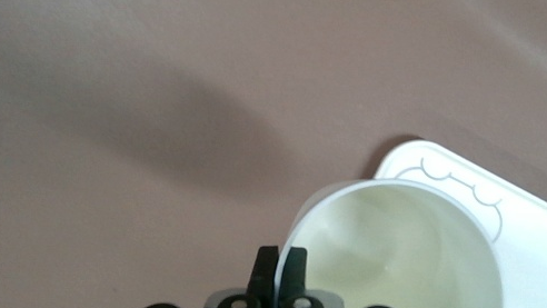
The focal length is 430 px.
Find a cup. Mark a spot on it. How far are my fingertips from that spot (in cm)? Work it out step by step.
Where the fingertips would meet: pixel (281, 287), depth ~ 16.4 cm
Cup: pixel (391, 242), depth ~ 20.8 cm
Forward = object depth - fingertip depth = 20.8 - 16.4 = 4.4 cm
Right of the fingertips ~ 5.1 cm
Down from the fingertips ~ -0.5 cm
Distance = sqrt(forward**2 + right**2 + down**2) = sqrt(4.4**2 + 5.1**2 + (-0.5)**2) = 6.8 cm
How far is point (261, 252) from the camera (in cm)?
15.6
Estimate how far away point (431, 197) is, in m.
0.170
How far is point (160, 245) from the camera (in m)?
0.320
